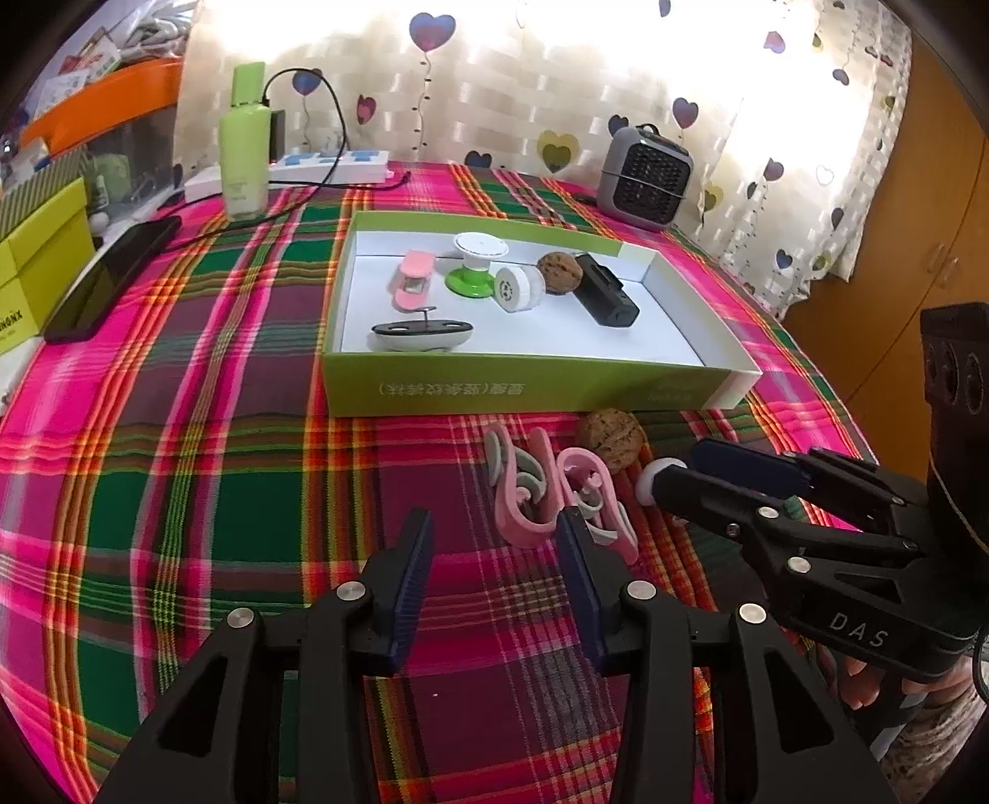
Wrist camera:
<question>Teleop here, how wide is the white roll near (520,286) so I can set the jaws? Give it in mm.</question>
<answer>30</answer>
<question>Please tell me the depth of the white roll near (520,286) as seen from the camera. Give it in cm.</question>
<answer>20.4</answer>
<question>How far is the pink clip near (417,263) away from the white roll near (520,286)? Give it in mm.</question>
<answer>59</answer>
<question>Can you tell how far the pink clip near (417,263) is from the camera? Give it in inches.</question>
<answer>7.7</answer>
